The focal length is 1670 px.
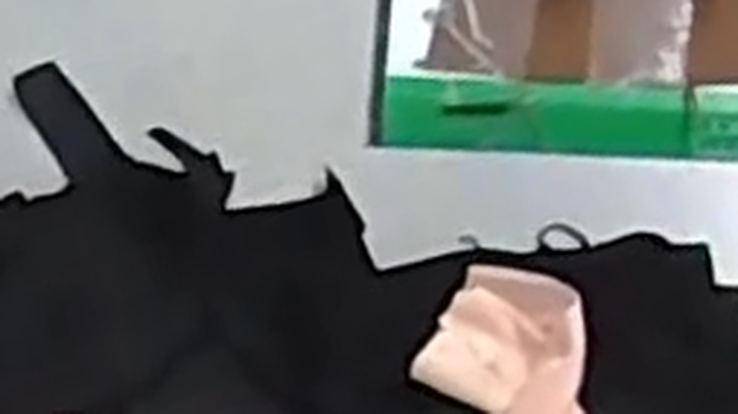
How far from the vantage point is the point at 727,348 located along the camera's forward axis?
66.7 cm

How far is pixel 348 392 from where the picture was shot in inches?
27.01

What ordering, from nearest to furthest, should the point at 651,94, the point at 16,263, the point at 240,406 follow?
the point at 240,406, the point at 16,263, the point at 651,94

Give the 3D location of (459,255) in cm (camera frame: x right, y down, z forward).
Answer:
(4.1, 2.2, 76.6)

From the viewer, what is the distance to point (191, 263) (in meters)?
0.74

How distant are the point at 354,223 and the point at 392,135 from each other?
6.3 cm

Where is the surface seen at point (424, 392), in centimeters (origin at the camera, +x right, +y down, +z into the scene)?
(2.2, 7.5, 67.3)

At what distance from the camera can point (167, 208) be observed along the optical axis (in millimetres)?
785

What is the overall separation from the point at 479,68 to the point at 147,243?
0.20m

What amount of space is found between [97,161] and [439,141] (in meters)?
0.17

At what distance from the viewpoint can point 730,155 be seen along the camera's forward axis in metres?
0.85

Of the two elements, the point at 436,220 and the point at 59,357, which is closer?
the point at 59,357

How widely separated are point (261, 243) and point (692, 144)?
0.24 metres

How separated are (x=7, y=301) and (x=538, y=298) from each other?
230mm

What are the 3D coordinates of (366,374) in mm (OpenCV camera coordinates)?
(-1, 69, 692)

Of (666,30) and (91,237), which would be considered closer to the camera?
(91,237)

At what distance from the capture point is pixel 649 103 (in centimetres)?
85.0

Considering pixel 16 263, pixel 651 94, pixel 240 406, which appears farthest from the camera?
pixel 651 94

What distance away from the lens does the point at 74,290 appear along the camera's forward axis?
2.404 ft

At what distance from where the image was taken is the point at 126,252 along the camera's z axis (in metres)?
0.75

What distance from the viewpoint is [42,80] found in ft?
2.75

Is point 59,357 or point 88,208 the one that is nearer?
point 59,357

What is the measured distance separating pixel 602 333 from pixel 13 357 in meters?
0.24
